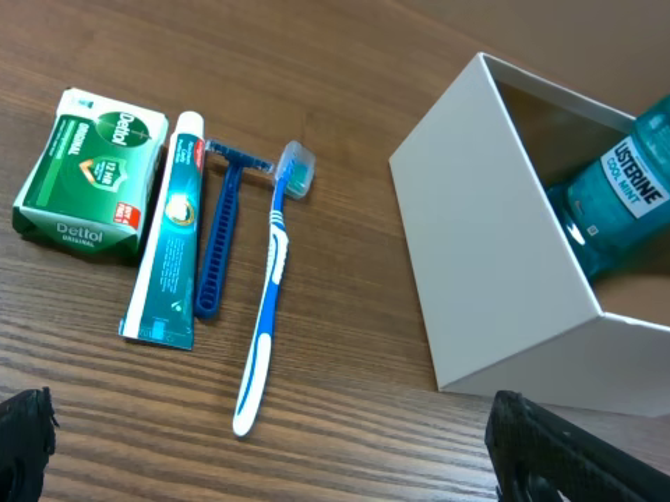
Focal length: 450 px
The real width of the Dettol soap box is roughly 5.2 centimeters.
Looking at the Dettol soap box and the translucent teal bottle, the camera sits closer to the Dettol soap box.
